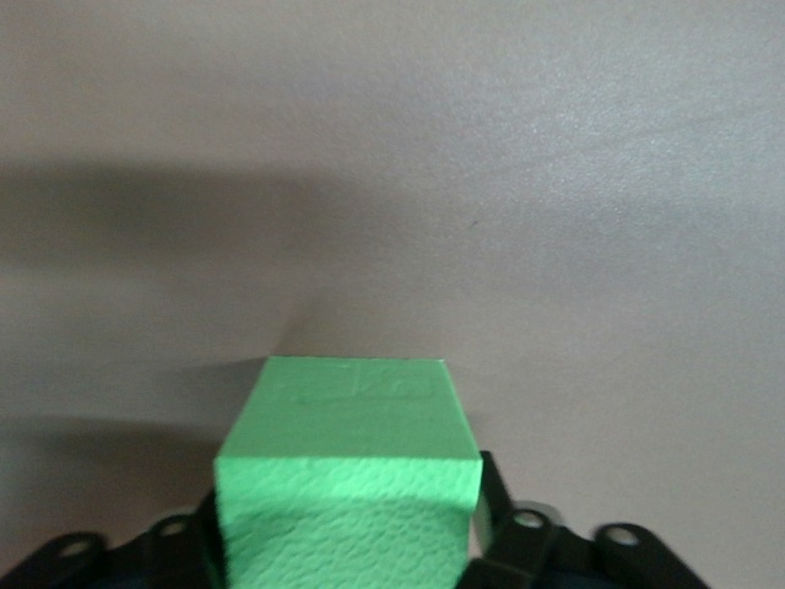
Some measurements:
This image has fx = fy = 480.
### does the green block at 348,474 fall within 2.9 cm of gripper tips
no

